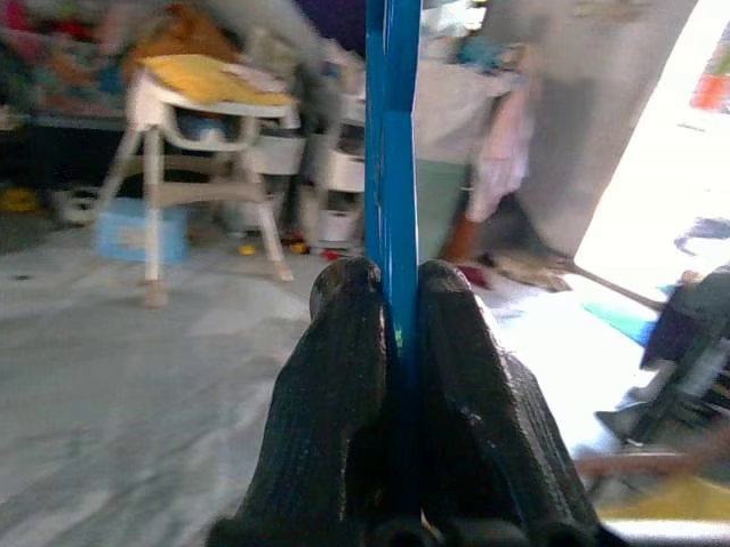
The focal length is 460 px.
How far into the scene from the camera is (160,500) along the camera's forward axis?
36.36 inches

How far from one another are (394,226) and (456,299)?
0.020 meters

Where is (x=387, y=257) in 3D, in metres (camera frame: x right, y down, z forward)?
(0.004, -0.003, 0.083)

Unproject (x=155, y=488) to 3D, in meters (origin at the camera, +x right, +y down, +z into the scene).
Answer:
(-0.427, 0.439, 0.943)

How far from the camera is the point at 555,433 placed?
6.2 cm

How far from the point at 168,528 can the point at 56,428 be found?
1.137 feet

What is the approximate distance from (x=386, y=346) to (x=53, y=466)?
1129mm

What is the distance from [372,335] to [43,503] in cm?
109.5

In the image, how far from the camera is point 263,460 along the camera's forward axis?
5.9cm

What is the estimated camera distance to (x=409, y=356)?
0.074 m

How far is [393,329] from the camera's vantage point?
7.6cm

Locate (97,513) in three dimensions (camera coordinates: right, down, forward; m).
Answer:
(-0.509, 0.457, 0.881)

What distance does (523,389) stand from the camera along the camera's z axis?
0.062m

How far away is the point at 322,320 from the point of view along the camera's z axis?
0.070 metres

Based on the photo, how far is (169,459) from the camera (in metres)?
1.002

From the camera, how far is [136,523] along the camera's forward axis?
0.882 metres

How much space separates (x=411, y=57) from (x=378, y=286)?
0.047 metres

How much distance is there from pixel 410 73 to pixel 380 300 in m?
0.049
